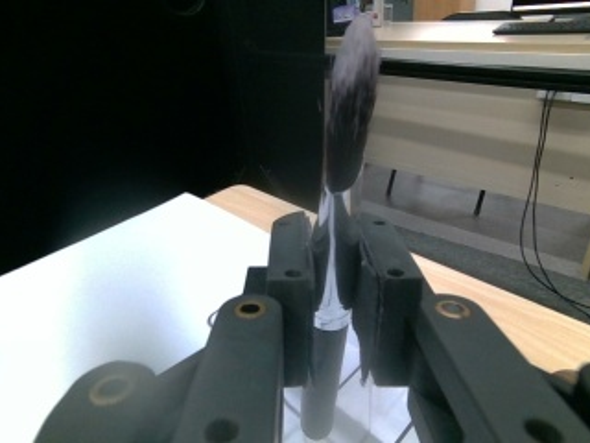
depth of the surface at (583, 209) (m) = 1.2
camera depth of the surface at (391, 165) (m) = 1.6
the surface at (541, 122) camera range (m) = 1.2
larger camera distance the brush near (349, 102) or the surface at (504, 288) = surface at (504, 288)
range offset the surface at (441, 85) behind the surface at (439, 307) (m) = 1.3
